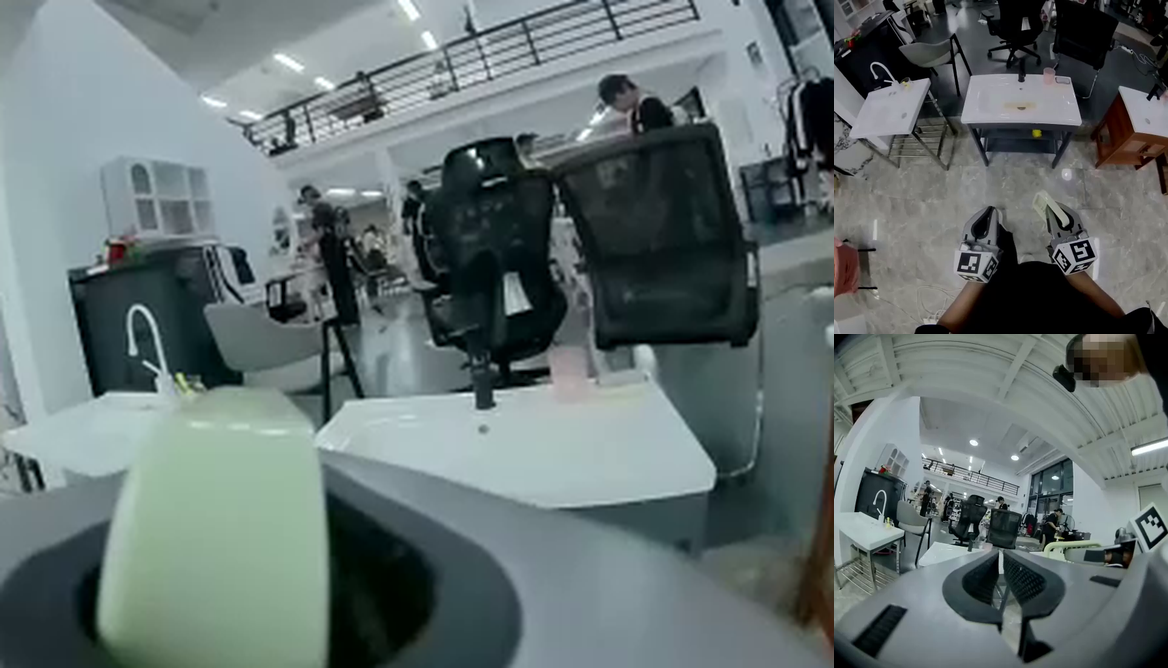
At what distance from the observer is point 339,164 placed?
6577mm

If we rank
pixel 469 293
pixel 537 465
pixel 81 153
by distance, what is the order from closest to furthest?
pixel 537 465 → pixel 469 293 → pixel 81 153

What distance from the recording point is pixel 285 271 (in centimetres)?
468.6

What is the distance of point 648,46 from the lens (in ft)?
16.399

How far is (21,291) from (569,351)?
6.047ft

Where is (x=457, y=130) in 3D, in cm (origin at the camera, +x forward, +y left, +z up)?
(606.7, -71.0, 292.2)

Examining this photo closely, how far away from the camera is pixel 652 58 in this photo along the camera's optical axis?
199.65 inches

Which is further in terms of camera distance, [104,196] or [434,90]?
[434,90]

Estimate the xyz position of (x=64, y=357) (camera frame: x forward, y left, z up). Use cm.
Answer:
(141.5, 141.6, -16.8)

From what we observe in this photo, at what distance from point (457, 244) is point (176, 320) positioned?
3.746 ft

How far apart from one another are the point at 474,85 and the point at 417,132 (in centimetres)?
110.7

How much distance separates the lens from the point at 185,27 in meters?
5.366

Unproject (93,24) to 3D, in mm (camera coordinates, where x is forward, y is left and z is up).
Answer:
(2242, 2521, 2498)

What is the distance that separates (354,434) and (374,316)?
4316mm

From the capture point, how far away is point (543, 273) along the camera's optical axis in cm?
180.5

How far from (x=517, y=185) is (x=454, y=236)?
309 mm

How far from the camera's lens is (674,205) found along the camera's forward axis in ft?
3.827

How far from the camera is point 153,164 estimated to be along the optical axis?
2.680 m

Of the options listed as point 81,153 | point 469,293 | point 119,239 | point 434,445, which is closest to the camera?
point 434,445

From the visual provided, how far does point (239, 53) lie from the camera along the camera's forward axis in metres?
5.806

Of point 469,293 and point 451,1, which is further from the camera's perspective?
point 451,1

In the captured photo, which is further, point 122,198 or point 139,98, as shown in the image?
point 139,98

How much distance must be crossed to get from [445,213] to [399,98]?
5534 millimetres
